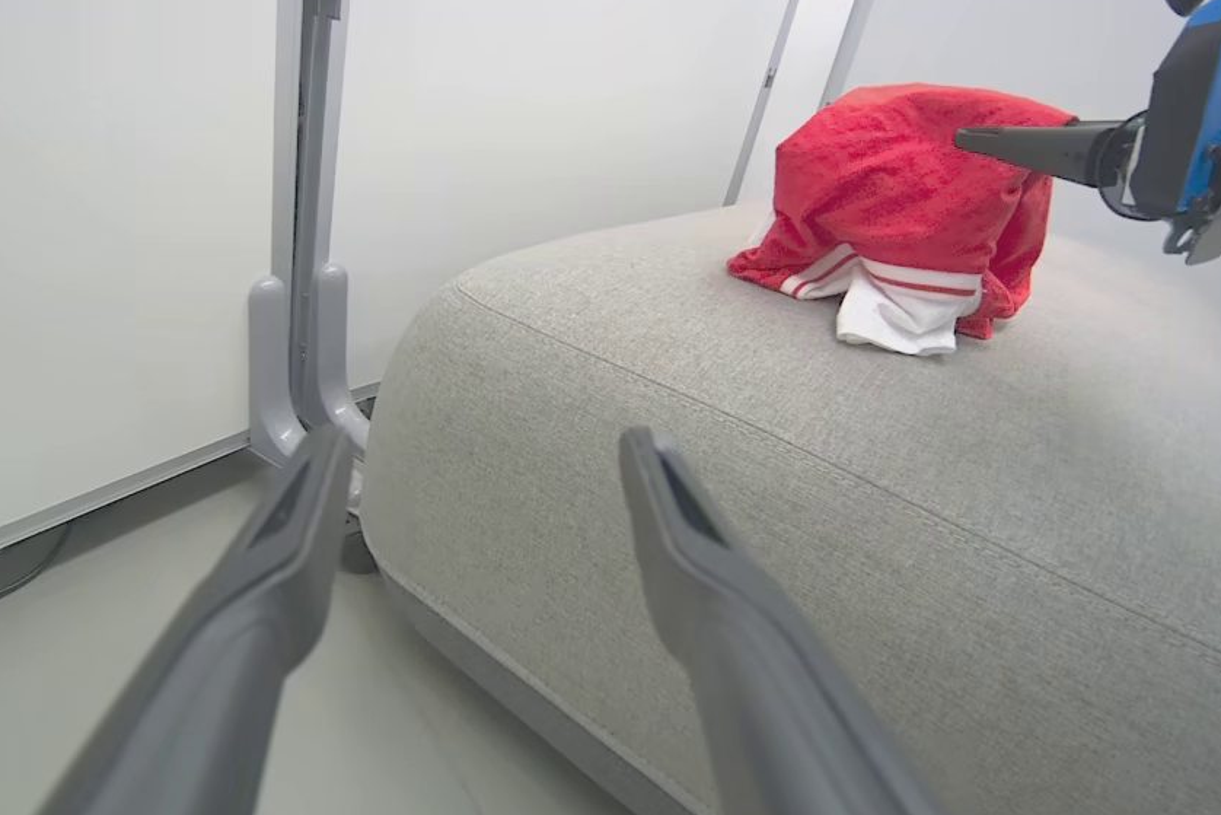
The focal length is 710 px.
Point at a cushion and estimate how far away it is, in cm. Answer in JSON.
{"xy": [1036, 512], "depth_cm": 30.8}
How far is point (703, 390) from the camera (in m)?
0.380
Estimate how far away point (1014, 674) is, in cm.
28.8
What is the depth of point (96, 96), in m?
0.492
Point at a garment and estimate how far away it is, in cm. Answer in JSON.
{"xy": [907, 232], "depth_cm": 39.2}
